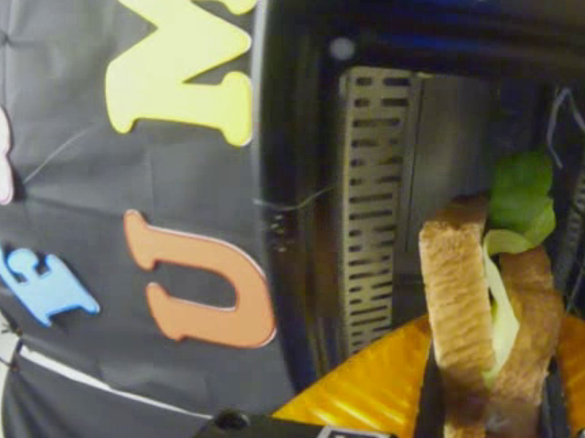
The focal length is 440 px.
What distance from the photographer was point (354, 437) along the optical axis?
3.14 inches

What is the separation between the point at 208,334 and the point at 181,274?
0.437ft

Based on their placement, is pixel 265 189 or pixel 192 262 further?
pixel 192 262

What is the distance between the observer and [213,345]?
73.2 cm

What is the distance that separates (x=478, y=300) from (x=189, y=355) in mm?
768

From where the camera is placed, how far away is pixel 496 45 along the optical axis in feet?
0.245

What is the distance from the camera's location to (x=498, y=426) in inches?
3.67

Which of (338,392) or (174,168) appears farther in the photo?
(174,168)

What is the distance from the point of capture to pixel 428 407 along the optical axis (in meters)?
0.092

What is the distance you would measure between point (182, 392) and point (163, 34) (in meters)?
0.768

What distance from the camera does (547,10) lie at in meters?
0.066

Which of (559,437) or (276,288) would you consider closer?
(559,437)

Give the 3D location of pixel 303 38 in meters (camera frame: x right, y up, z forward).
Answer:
(0.000, 0.040, 0.082)

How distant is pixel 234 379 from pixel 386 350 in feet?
2.391

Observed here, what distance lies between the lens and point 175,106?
53.6cm

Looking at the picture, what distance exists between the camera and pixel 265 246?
4.53 inches

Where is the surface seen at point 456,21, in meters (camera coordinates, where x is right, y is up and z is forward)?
(0.030, 0.045, 0.073)

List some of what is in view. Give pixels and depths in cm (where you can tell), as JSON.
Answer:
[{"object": "black booth cloth", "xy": [71, 92]}, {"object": "orange plate", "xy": [371, 391], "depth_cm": 10.5}]
